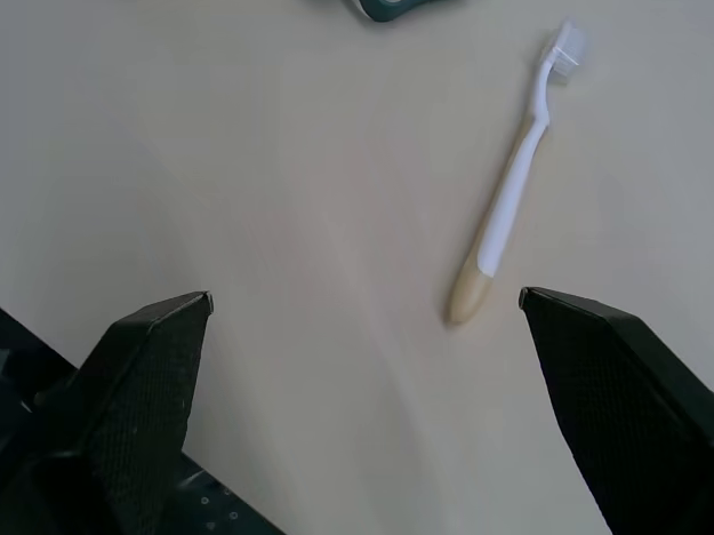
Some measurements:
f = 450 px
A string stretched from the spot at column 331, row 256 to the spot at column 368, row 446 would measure 7.8 cm.
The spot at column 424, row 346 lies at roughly 18.1 cm from the camera.
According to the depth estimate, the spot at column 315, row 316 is 18.4 cm from the camera.
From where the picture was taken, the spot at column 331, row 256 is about 19.5 cm away.
